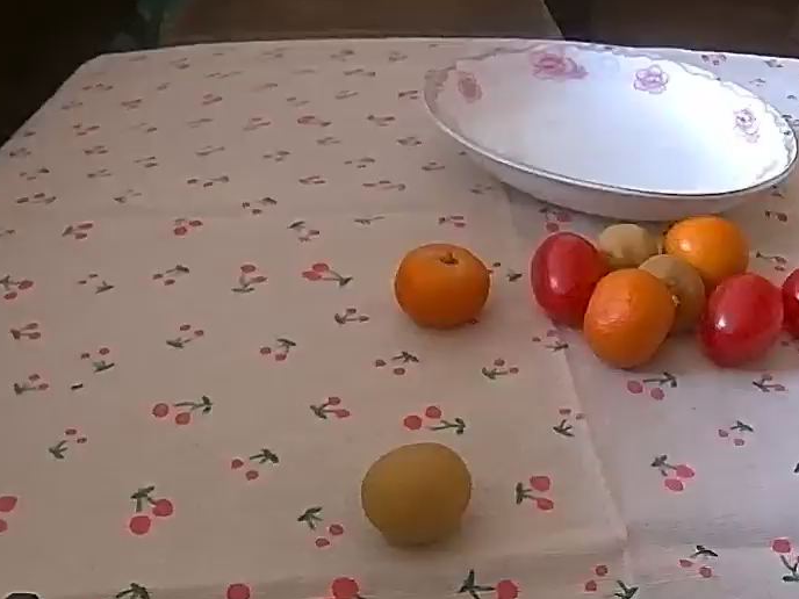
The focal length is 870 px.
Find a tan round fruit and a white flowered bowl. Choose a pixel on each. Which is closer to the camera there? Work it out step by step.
Tan round fruit: at (416, 493), depth ≈ 23.3 cm
White flowered bowl: at (604, 131), depth ≈ 43.0 cm
Depths: 23.3 < 43.0
Closer to the camera: tan round fruit
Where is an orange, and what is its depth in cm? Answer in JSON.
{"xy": [630, 320], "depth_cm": 28.2}
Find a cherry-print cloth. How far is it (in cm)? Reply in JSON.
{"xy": [139, 373], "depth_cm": 29.5}
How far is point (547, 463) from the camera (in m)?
0.266
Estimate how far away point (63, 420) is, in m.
0.277
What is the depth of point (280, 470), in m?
0.265
